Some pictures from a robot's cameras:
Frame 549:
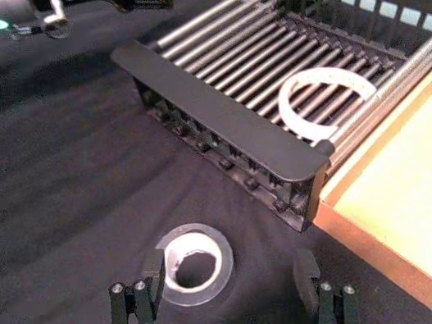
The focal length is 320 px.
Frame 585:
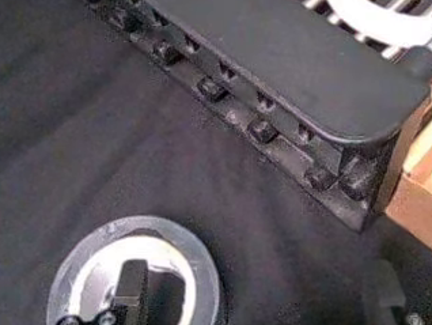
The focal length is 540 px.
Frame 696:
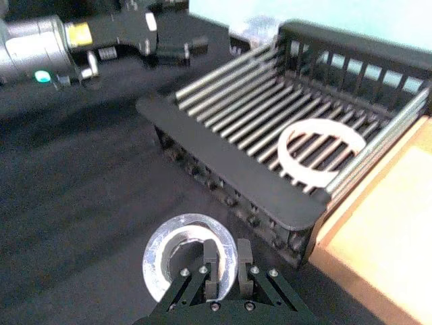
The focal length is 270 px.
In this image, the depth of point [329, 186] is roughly 0.193 m.
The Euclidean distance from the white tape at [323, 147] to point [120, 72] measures 0.418 m.
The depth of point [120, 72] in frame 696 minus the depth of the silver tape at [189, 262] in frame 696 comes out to 0.281 m.
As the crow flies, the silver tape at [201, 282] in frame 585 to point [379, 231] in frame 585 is 0.075 m.
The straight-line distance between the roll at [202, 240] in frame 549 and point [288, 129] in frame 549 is 0.137 m.
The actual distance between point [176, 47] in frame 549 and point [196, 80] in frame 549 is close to 0.100 m.
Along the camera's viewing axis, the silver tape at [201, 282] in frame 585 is 0.187 m out.
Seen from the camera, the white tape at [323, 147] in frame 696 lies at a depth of 0.316 m.
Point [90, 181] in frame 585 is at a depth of 0.239 m.
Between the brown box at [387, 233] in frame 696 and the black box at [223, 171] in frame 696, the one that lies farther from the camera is the brown box.
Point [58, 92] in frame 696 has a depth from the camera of 0.507 m.
